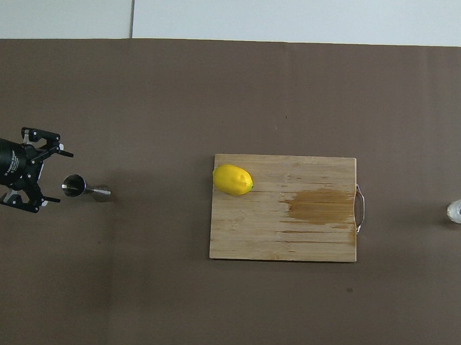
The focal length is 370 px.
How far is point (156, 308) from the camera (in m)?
0.836
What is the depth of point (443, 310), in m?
0.847
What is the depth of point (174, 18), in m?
0.938
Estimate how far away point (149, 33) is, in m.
0.931
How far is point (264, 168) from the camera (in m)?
0.870
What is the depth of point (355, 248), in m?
0.853
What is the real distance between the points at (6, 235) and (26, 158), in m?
0.344
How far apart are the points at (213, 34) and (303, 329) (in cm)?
74.7
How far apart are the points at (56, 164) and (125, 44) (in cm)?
34.0
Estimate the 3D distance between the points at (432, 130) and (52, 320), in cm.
97.9
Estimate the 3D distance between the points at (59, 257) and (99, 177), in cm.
20.2
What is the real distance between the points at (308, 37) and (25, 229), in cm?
81.8
